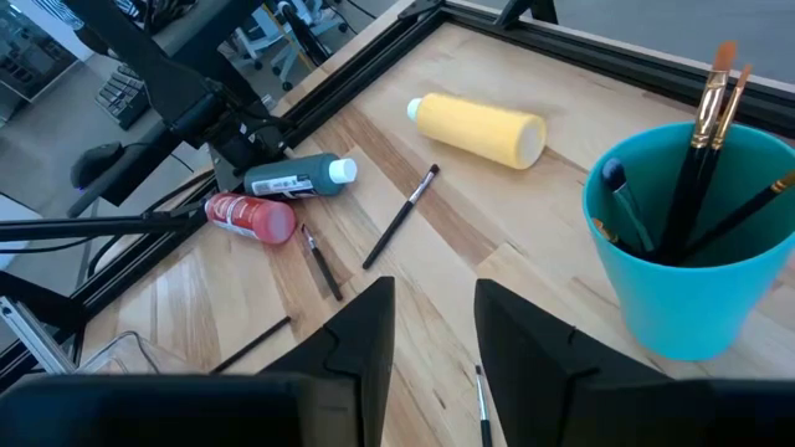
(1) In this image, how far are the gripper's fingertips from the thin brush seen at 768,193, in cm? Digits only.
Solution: 14.3
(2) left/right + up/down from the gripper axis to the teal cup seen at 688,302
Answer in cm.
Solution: right: 11.3 / down: 3.5
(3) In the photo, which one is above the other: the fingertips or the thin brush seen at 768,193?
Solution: the thin brush seen at 768,193
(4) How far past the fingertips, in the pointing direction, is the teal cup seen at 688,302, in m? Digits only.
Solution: 0.052
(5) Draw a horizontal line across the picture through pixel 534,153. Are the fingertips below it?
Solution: yes
